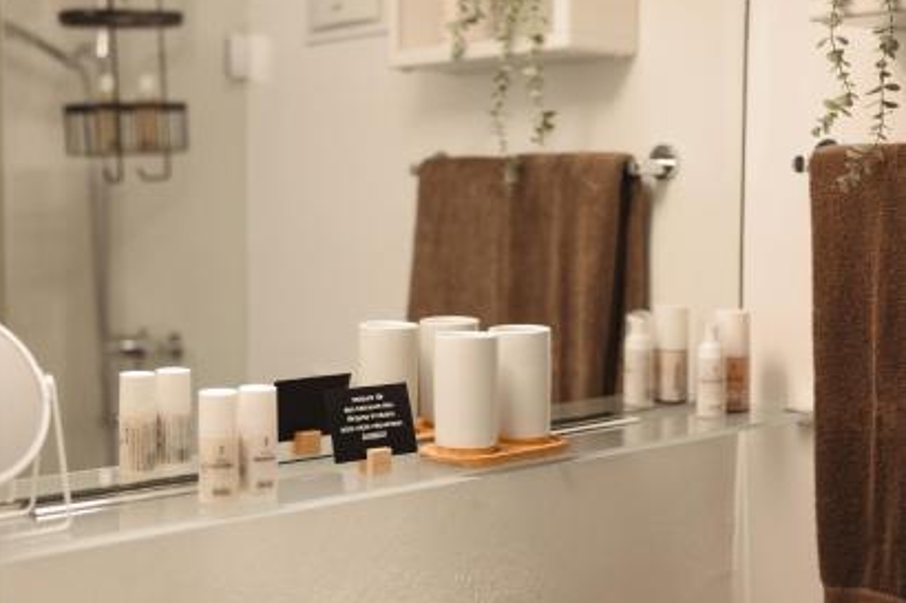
How far off is the spot at pixel column 253, row 524 from whoever took this picture?
188 centimeters
Let me know the depth of the toiletry bottle at pixel column 217, row 445.
191 centimeters
Please tell me whether the white cylindrical container at pixel column 257, row 438 or the soap dispenser at pixel column 710, row 376 is farther from the camera.
The soap dispenser
Checking: how far is the wooden tray at pixel column 496, row 451 from my camera right now?
208 centimeters
How far does the spot at pixel column 65, row 403 lie from the point of view of this shot?
195 centimeters
Estimate how far the soap dispenser at pixel column 710, row 376 lies from the toiletry bottle at pixel column 217, row 445 in the physical scene.
70 centimeters
distance camera the spot at pixel column 321, row 268
218 centimeters
